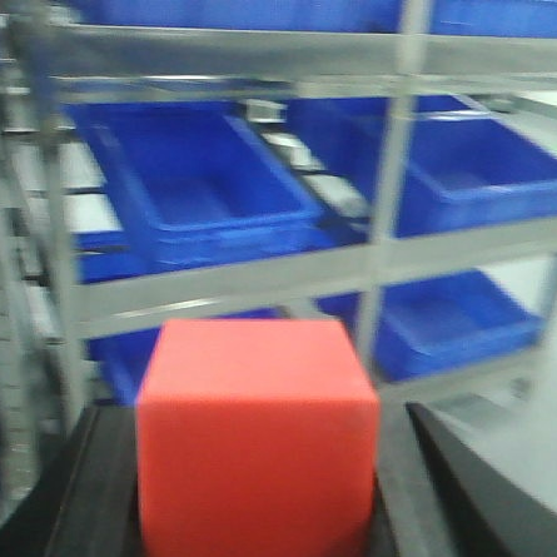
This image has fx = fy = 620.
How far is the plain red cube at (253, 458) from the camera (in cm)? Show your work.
Real size: about 3.3 cm
Edge pixels: (138, 458), (376, 458)
Size in pixels = 376 - 138 = 238 px
Distance from the camera = focal length * real size / size in pixels = 620 * 3.3 / 238 = 8.6 cm
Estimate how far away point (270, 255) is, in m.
1.13
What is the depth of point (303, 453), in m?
0.09
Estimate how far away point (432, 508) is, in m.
0.09
